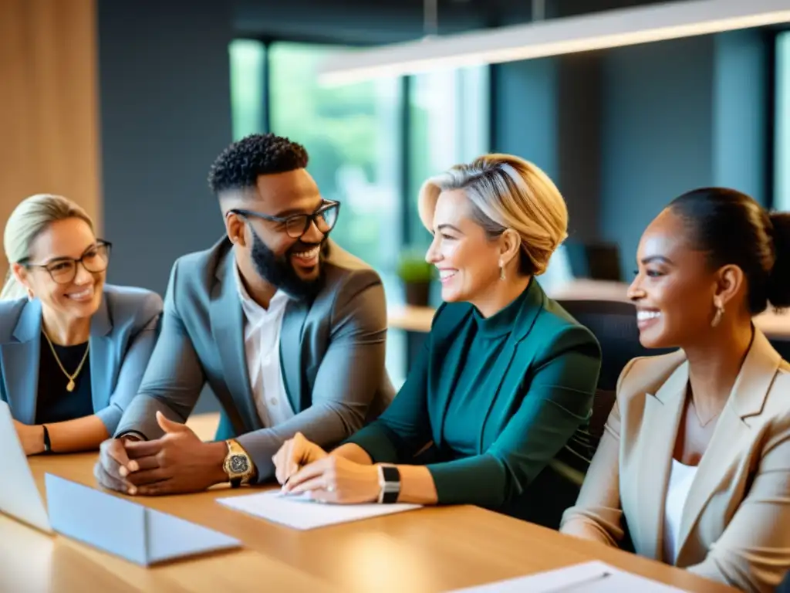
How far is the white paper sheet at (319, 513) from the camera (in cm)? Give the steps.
Edges: (217, 499), (420, 508)
Physical size: about 36.0 cm
Apparent size = sqrt((420 - 217)^2 + (508 - 499)^2) = 203 px
Focal length: about 1040 px
Distance from the camera = focal length * physical size / apparent size = 1040 * 36.0 / 203 = 184.4 cm
